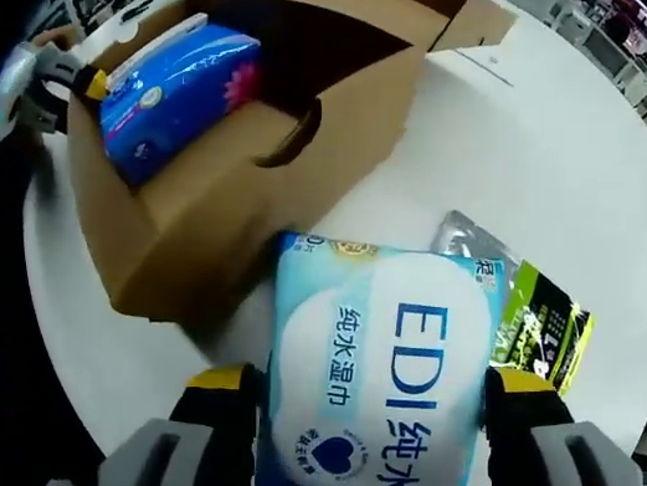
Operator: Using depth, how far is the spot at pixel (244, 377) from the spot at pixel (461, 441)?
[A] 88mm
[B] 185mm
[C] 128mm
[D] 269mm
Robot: [A]
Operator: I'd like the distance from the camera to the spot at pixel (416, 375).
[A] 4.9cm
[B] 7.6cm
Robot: [B]
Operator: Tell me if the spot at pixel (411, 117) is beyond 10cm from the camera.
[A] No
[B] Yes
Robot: [B]
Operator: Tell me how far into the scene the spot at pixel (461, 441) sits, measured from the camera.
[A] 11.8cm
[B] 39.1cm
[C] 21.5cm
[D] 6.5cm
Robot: [D]
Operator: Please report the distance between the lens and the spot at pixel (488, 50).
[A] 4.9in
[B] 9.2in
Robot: [B]
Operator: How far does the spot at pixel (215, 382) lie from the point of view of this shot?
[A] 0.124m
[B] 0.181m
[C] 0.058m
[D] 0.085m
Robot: [D]
